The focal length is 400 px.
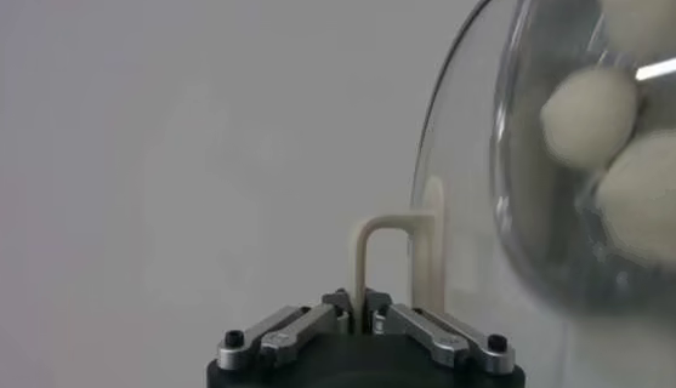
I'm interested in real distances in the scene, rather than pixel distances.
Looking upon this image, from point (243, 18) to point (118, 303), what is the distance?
45.8 cm

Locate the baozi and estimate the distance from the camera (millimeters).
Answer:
(590, 113), 274 millimeters

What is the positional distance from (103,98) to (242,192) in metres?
0.24

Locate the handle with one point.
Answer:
(391, 251)

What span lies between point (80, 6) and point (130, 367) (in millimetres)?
532

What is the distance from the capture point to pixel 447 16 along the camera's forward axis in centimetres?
56.6

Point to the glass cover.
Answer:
[471, 190]

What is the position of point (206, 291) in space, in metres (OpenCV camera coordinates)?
(-0.196, 0.146, 0.596)

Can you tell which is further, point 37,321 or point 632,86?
point 37,321

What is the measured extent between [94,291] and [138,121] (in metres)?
0.26

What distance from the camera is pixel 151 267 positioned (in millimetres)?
591

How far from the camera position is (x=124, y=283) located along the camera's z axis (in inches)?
23.32

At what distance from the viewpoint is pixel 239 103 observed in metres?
0.58

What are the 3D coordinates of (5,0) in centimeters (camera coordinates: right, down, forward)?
(-45.9, -26.7, 55.1)

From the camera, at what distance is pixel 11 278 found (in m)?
0.59

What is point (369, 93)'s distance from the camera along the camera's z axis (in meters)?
0.58

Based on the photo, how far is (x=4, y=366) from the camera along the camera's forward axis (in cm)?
60.0

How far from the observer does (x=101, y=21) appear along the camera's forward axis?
0.56m

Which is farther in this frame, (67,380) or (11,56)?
(67,380)

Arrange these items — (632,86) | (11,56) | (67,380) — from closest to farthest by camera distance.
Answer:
1. (632,86)
2. (11,56)
3. (67,380)
